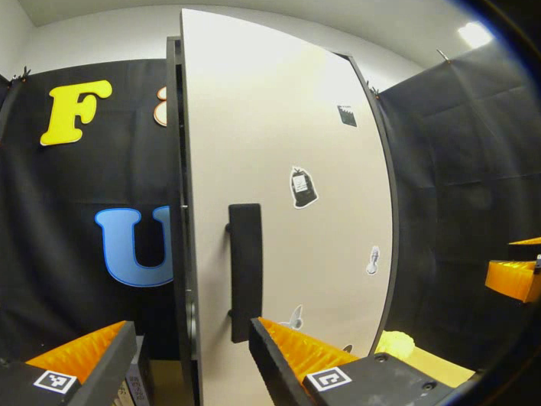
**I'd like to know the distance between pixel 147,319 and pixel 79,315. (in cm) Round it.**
Roughly 26 cm.

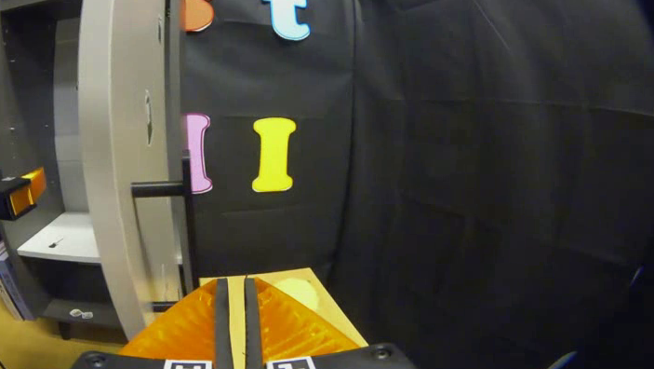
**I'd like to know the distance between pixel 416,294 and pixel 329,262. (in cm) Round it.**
Roughly 52 cm.

